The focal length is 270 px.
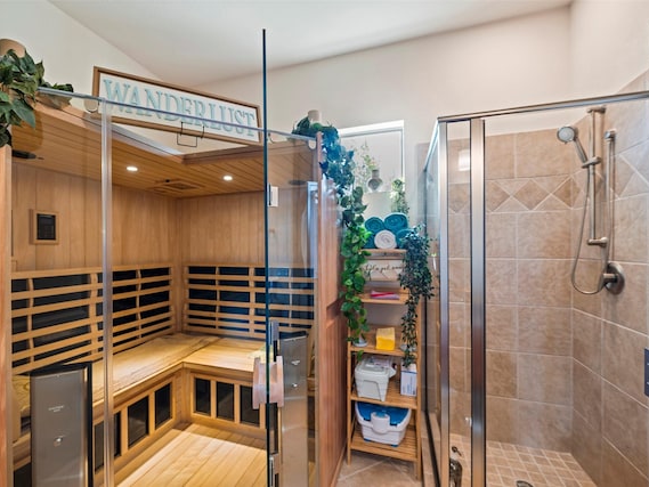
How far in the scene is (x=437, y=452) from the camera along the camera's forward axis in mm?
1564

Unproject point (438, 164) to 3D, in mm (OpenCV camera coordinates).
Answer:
(567, -396, 1407)

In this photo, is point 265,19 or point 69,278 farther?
point 265,19

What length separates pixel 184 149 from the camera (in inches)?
53.1

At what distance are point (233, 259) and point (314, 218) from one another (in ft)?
2.41

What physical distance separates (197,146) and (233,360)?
51.0 inches

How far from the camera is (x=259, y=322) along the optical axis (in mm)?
1753

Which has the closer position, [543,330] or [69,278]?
[69,278]

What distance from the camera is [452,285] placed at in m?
1.53

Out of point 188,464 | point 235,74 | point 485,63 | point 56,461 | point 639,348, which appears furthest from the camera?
point 235,74

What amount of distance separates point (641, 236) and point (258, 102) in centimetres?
256

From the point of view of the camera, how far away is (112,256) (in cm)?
128

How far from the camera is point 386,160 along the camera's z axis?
2.03 metres

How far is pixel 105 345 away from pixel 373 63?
2.43 meters

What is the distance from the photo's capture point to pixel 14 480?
0.94m

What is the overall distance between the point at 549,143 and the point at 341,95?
1.40 metres

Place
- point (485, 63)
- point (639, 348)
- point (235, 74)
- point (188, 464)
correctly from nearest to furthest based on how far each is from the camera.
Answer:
point (639, 348), point (188, 464), point (485, 63), point (235, 74)

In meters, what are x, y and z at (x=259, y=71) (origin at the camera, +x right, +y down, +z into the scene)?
(-0.57, -1.48, 2.31)

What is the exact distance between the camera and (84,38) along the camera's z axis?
1719 mm

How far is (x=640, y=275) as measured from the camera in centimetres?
132

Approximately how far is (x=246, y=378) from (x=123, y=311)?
793 millimetres

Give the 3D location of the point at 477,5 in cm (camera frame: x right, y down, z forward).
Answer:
(92, -145, 172)

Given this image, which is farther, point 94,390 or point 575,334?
point 575,334
